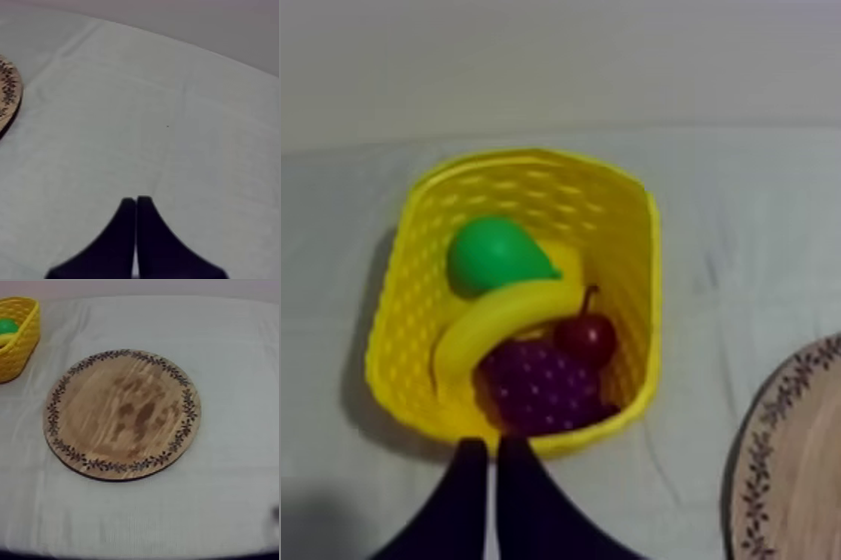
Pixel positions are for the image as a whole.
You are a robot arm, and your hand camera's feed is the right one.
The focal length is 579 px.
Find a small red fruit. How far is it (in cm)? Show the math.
Location: (587, 339)
Opposite edges: (576, 317), (615, 349)
Size in the image = sqrt((615 - 576)**2 + (349 - 317)**2) = 50 px
True size ~ 3.9 cm
Depth = focal length * true size / size in the image = 579 * 3.9 / 50 = 45.2 cm
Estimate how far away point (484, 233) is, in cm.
46.5
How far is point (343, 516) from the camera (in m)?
0.422
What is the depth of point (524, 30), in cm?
49.2
